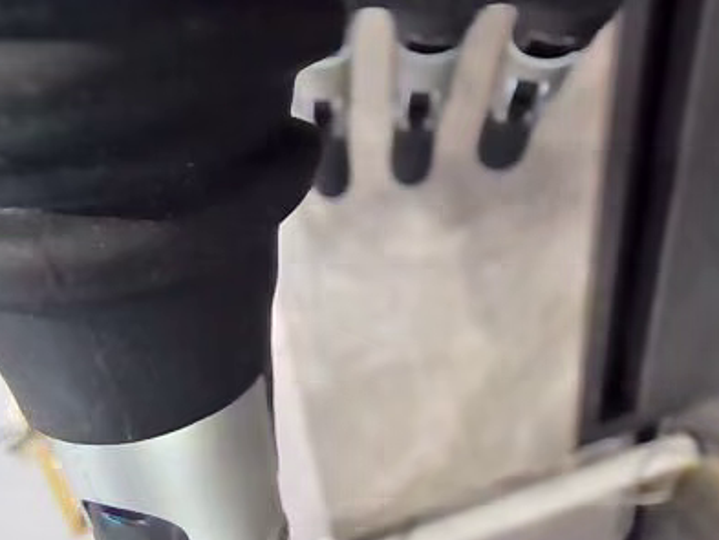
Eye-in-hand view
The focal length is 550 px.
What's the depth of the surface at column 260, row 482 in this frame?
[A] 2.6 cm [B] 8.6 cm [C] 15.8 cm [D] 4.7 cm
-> [B]
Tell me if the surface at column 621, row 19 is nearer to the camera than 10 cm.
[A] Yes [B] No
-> [B]
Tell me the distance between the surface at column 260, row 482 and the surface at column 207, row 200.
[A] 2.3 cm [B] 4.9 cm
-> [B]
